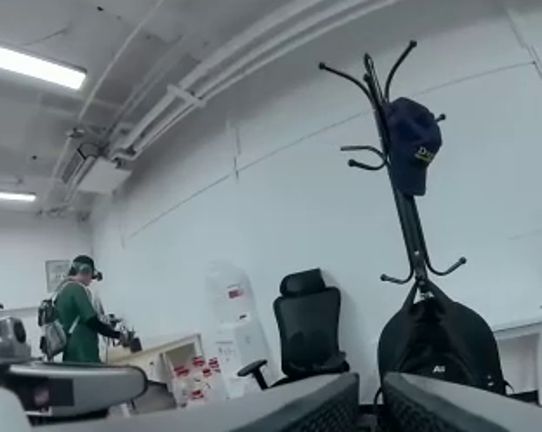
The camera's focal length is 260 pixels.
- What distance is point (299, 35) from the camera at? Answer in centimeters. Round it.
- Looks like 176 cm.
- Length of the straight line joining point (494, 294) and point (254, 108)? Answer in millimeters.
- Best guess: 2447 mm.
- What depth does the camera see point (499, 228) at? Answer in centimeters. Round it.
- I'd estimate 108 cm.
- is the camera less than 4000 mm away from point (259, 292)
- yes
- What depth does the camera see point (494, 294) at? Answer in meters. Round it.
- Maybe 1.00 m.
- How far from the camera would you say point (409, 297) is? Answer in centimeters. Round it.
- Somewhere near 54 cm.
